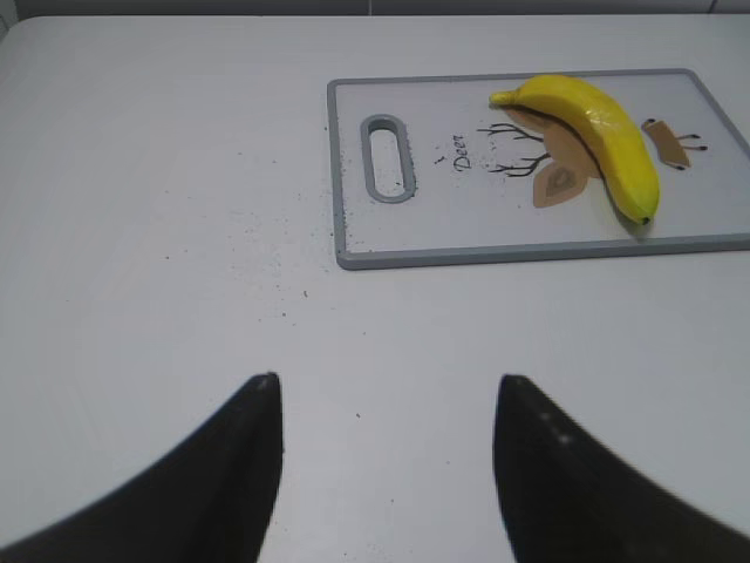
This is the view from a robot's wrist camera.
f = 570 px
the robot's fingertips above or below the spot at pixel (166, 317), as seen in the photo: below
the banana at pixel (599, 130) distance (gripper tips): 411mm
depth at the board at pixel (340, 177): 476mm
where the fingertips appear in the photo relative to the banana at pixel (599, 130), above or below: below
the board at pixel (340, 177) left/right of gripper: left
